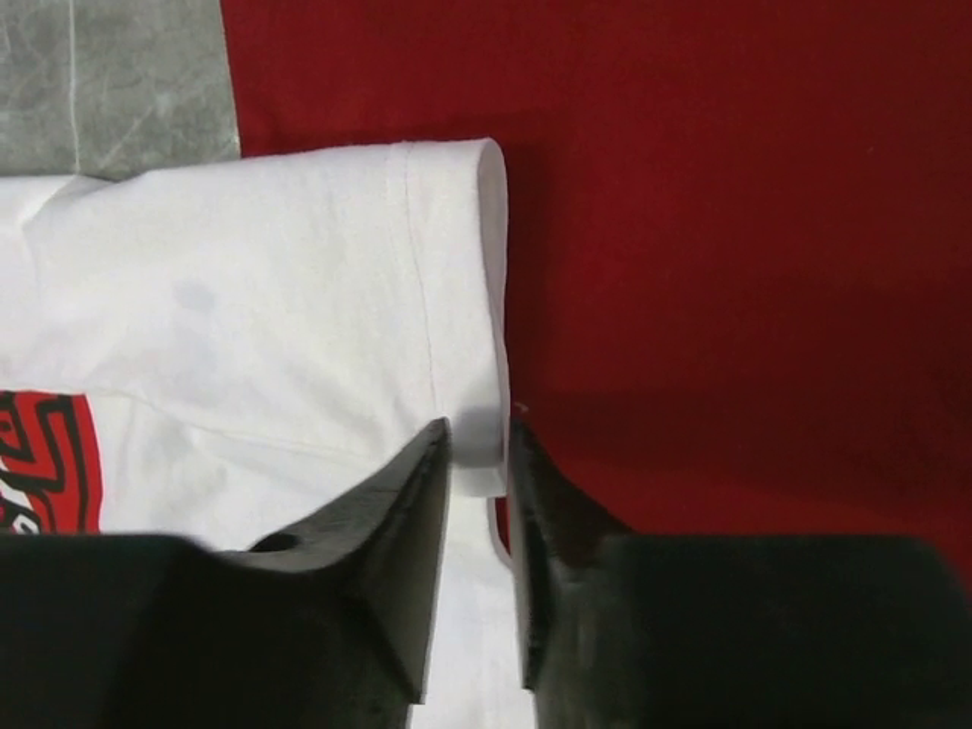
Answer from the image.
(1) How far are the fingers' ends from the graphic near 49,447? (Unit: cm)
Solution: 25.8
